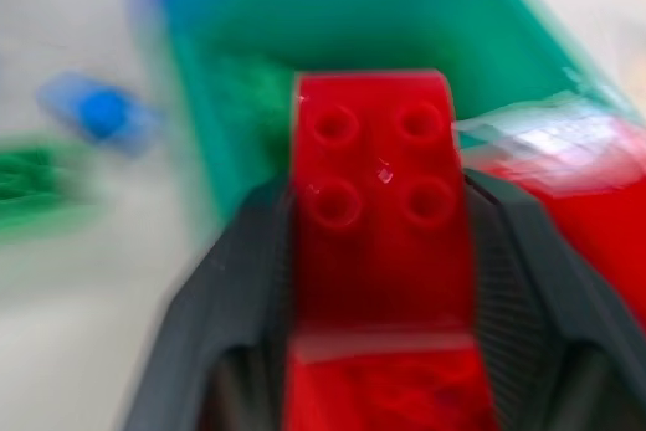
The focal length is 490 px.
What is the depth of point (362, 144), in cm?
8.8
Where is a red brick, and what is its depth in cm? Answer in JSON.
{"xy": [379, 208], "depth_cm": 8.3}
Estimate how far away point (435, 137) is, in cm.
8.7
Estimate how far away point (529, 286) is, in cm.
6.1
